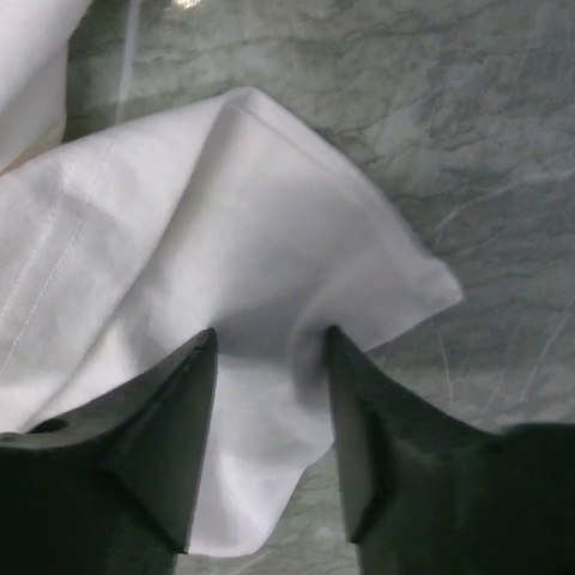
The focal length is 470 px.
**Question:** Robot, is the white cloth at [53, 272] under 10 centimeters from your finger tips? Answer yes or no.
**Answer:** yes

